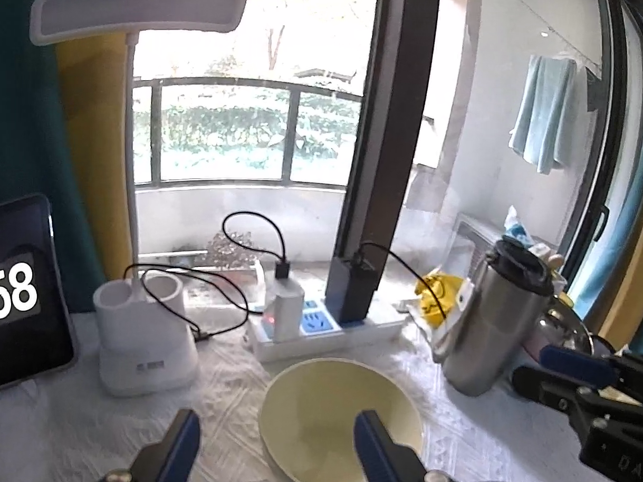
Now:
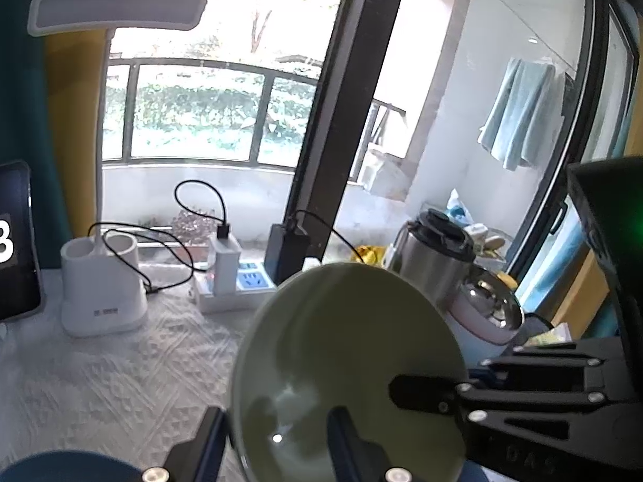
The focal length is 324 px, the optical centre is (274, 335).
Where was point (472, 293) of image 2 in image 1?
[542, 324]
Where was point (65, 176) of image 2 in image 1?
[92, 210]
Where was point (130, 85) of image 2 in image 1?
[154, 105]
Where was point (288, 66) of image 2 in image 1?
[309, 80]
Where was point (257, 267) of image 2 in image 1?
[318, 306]
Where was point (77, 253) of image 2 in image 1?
[113, 300]
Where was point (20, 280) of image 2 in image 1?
[47, 330]
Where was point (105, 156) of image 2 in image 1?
[135, 183]
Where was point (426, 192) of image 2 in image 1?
[460, 200]
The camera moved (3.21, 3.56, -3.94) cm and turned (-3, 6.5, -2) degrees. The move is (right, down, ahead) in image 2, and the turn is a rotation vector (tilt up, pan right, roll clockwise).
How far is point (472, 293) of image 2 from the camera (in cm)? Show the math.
Same point in image 1: (542, 324)
Lens distortion: too large to triangulate
Depth ≈ 37.4 cm
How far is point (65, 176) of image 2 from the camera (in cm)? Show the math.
Same point in image 1: (92, 210)
Lens distortion: too large to triangulate
Depth ≈ 27.6 cm
